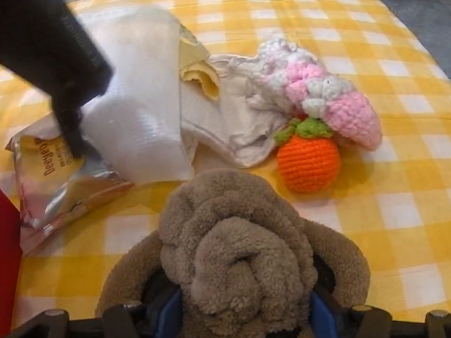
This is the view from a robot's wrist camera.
Q1. For a person standing where the camera is and facing the same way, which hand, left or right, is farther from the orange knitted toy?
A1. Left

Q2. Where would you grab the orange knitted toy, its left or right side, to pull it in toward the middle of the image?
A2. Left

